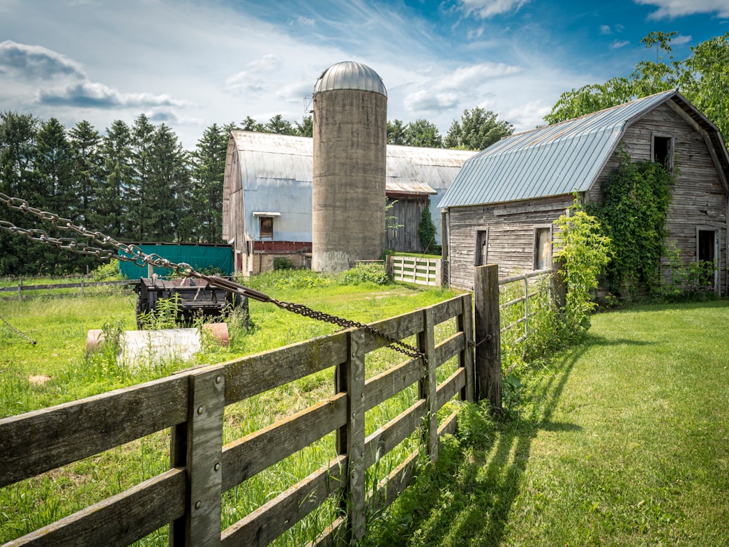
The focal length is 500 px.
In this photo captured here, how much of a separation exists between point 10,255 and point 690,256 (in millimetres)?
45079

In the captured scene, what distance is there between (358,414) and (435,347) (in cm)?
158

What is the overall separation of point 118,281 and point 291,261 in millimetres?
9303

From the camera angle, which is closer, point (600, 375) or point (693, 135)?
point (600, 375)

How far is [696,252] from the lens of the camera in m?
17.3

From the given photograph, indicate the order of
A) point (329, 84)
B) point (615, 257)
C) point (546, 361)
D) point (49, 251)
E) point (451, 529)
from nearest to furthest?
point (451, 529) → point (546, 361) → point (615, 257) → point (329, 84) → point (49, 251)

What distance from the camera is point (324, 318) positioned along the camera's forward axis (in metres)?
3.36

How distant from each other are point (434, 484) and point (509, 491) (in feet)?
2.07

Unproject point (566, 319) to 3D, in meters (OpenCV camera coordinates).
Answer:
(4.04, 0.92, 9.99)

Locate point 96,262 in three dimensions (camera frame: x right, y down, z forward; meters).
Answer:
(-23.35, -0.95, 43.87)

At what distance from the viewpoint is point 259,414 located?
20.3 feet

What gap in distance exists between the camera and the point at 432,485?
4134 millimetres

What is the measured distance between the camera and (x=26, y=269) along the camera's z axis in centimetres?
4013

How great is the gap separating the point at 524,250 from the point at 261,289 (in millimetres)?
12125

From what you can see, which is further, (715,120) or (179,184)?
(179,184)

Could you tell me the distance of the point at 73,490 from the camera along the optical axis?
4.46 meters

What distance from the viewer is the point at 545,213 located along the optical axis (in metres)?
17.1

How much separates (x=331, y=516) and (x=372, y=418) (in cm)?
222

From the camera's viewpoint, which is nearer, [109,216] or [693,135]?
[693,135]

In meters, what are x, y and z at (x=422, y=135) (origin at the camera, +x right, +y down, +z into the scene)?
(7.75, -18.53, 67.09)

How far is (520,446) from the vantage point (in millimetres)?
5086

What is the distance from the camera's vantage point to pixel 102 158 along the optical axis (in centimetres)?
4684

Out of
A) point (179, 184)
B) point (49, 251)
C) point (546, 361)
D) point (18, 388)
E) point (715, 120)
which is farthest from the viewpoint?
point (179, 184)
